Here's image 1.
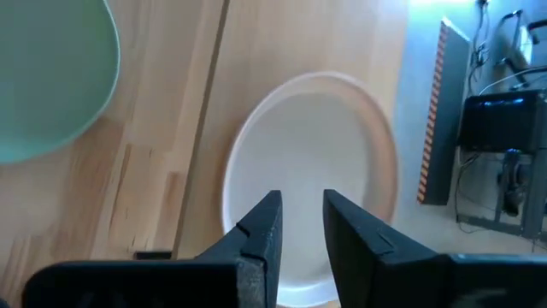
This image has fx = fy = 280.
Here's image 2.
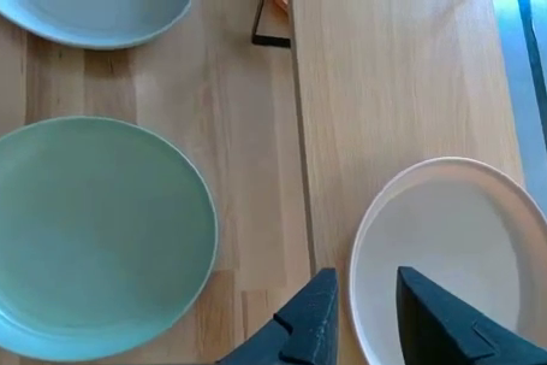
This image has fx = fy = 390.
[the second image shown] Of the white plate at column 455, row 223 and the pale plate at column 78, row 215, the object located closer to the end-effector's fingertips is the white plate.
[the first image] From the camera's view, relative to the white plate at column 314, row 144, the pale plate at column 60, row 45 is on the left.
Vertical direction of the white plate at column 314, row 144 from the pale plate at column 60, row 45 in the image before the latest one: down
